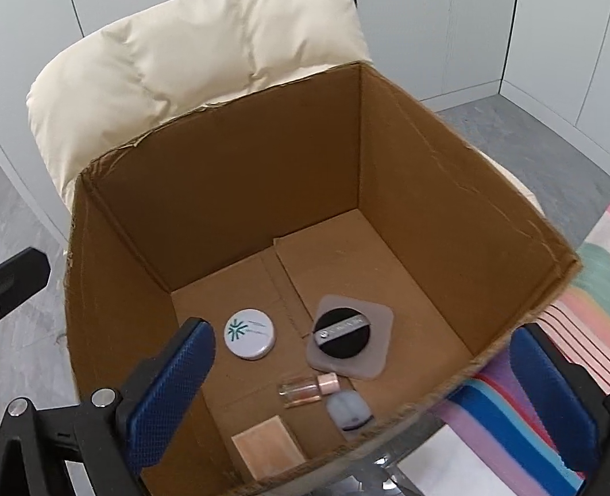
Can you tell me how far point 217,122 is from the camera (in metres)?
0.299

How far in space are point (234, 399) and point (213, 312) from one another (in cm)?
11.0

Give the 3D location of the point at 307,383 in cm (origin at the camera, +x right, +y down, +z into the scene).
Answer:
(-0.1, 13.5, 33.6)

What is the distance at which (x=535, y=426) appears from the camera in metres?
0.247

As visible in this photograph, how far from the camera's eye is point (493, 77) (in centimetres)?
126.5

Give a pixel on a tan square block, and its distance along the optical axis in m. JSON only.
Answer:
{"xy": [266, 446], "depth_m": 0.279}

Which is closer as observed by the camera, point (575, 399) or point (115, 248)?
point (575, 399)

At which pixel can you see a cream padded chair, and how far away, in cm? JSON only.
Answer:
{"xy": [197, 48], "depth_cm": 42.4}

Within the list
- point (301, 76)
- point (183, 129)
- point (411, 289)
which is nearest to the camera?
point (183, 129)

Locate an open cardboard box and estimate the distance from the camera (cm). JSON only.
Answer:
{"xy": [266, 181], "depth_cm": 37.8}

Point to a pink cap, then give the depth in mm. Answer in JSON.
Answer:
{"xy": [328, 383], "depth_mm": 328}

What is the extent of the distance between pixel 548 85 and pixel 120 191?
1489 mm

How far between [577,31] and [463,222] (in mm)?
1218

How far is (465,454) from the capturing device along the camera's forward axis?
251 mm

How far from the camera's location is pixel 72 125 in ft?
1.201

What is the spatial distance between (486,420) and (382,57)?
109.9 centimetres

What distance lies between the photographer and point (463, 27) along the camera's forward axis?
1.019 metres

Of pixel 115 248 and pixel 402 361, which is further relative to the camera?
pixel 402 361

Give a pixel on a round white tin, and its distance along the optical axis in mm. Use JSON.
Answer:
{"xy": [249, 333], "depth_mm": 375}

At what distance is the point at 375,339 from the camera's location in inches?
13.41

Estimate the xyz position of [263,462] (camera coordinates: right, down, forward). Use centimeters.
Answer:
(-4.3, 18.8, 27.0)

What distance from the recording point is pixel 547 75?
1034 mm
